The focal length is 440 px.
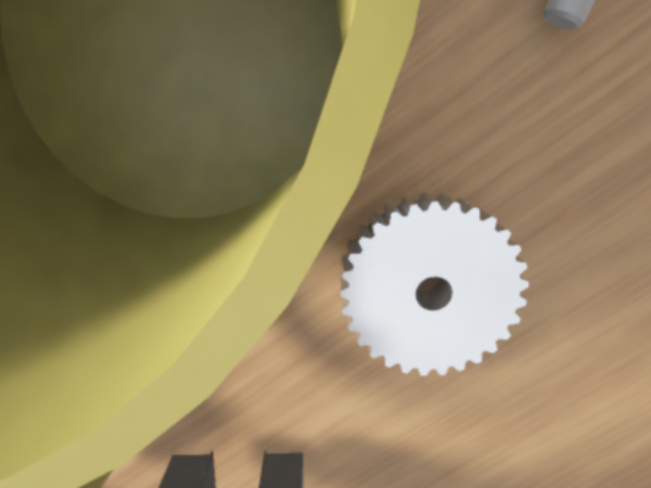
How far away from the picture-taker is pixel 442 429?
5.68 inches

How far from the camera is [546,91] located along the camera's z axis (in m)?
0.115

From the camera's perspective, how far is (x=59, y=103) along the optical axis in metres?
0.114

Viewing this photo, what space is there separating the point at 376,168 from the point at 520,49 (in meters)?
0.047

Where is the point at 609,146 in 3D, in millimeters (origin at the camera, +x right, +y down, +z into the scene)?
(76, -26, 118)

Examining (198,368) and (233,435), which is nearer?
(198,368)

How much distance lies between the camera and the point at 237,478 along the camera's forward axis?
5.95 inches

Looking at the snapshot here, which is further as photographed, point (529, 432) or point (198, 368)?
point (529, 432)

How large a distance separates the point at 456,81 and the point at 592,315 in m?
0.080

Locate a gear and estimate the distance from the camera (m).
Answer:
[443, 308], 0.117 m

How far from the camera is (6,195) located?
0.305 ft

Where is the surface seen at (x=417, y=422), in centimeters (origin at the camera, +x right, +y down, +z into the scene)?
(3.0, 5.8, 14.4)

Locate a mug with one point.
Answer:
[130, 184]

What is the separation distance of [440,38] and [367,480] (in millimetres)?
139

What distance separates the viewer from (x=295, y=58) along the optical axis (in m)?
0.110

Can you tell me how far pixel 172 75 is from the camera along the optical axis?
112 mm

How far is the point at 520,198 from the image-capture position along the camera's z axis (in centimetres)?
12.3

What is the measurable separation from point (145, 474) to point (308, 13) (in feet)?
0.501

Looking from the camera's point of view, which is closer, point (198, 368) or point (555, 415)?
point (198, 368)
